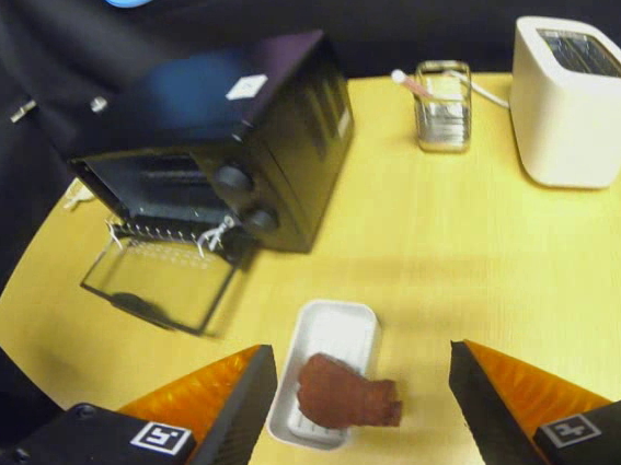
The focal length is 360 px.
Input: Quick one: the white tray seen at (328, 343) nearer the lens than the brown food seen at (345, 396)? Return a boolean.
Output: false
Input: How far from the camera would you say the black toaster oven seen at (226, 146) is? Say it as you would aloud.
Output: twenty-eight centimetres
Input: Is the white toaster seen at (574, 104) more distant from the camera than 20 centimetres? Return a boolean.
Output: true
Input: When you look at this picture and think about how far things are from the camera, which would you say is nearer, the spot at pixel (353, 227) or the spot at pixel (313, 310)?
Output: the spot at pixel (313, 310)
